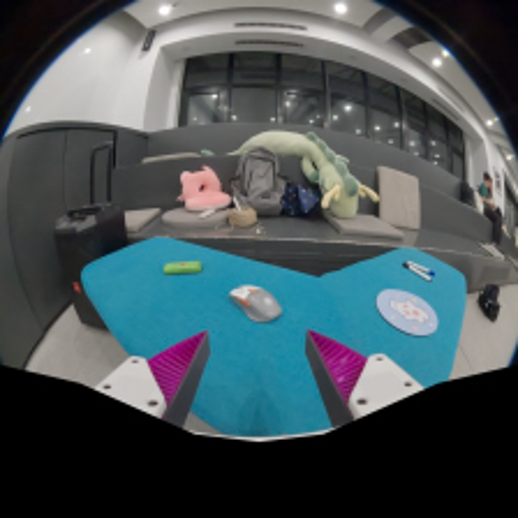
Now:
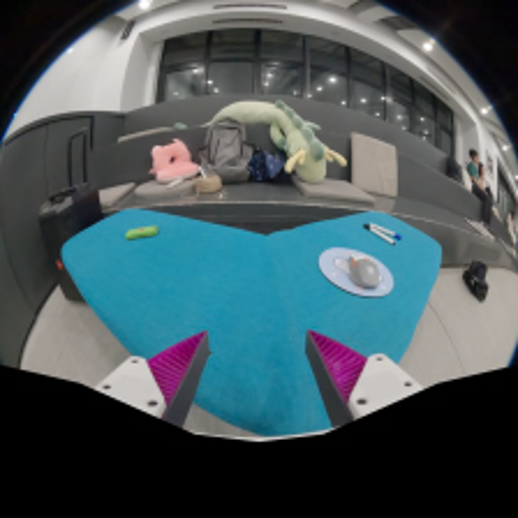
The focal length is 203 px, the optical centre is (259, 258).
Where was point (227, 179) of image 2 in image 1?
[261, 212]
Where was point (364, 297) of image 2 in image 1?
[415, 336]
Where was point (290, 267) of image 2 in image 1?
[351, 312]
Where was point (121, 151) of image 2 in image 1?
[147, 173]
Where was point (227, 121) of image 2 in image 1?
[260, 151]
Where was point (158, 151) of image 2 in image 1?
[187, 177]
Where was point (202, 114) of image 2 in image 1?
[229, 142]
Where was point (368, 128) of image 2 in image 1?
[390, 159]
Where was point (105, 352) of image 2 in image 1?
hidden
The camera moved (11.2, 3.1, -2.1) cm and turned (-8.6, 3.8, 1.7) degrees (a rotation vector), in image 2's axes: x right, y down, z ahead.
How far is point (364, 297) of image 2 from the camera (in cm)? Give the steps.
In image 1: (415, 336)
Lens distortion: too large to triangulate
Depth ≈ 37.7 cm
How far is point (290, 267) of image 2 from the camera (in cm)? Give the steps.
In image 1: (351, 312)
Lens distortion: too large to triangulate
Depth ≈ 46.2 cm
